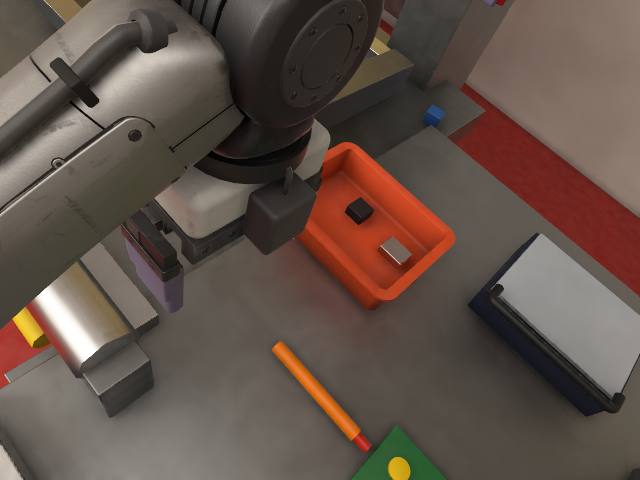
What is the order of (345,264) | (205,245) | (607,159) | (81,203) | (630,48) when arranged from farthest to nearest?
(607,159)
(630,48)
(345,264)
(205,245)
(81,203)

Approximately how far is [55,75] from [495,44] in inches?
103.51

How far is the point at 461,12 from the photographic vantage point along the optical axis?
0.781 meters

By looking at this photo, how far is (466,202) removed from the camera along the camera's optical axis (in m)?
0.744

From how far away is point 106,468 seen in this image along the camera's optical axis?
41.5 centimetres

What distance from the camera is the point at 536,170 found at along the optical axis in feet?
7.490

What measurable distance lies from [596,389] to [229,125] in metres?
0.541

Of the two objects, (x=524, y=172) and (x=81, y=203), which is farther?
(x=524, y=172)

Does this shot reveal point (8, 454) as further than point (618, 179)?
No

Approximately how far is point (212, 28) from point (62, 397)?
16.78 inches

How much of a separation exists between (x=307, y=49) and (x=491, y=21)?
909mm

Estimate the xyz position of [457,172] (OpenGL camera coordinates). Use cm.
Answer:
(24.1, 11.8, -78.1)

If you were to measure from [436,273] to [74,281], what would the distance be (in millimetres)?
459

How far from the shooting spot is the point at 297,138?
0.694ft

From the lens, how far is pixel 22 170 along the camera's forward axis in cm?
13.2

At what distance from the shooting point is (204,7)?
0.148 meters

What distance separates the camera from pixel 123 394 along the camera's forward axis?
1.362ft

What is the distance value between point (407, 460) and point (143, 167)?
446mm

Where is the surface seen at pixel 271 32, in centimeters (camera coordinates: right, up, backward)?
(-1.5, 6.4, -13.9)

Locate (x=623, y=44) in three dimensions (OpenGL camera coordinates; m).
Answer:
(1.345, 0.866, -1.976)

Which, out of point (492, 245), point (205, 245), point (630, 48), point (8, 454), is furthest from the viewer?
point (630, 48)

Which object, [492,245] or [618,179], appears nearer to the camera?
[492,245]

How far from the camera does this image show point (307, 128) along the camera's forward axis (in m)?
0.211
